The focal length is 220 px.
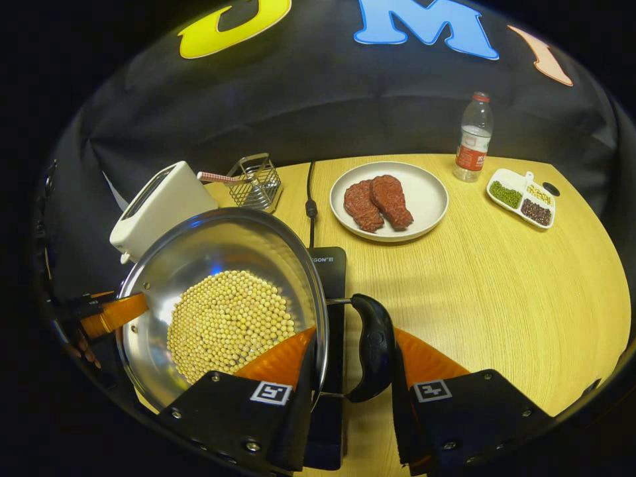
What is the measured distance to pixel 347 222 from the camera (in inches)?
13.70

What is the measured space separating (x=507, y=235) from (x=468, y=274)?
127 mm

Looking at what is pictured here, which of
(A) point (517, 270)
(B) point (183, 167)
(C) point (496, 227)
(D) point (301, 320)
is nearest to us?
(D) point (301, 320)

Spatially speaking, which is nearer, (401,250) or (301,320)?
(301,320)

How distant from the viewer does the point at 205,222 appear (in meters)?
0.223

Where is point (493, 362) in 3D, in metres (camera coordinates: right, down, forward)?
(0.211, 0.179, 0.150)

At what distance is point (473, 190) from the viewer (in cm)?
33.8

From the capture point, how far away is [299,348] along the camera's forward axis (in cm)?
10.9

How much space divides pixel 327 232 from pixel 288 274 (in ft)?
0.562

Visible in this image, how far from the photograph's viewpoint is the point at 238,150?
473 millimetres

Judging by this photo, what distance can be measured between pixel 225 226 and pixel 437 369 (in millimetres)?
235

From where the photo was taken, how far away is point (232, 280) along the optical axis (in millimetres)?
235

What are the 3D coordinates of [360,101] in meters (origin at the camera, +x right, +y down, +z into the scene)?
(0.081, -0.349, 0.373)

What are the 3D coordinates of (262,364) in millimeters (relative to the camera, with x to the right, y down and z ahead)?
(-32, 73, 89)

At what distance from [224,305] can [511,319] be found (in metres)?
0.365

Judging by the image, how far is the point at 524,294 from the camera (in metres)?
0.184

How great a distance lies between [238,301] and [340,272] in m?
0.123

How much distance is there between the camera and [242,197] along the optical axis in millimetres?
439

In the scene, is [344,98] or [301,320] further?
[344,98]

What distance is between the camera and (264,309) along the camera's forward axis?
0.660 ft

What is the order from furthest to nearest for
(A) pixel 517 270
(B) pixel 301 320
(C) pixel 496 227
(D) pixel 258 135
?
1. (D) pixel 258 135
2. (C) pixel 496 227
3. (A) pixel 517 270
4. (B) pixel 301 320

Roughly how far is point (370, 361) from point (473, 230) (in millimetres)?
313
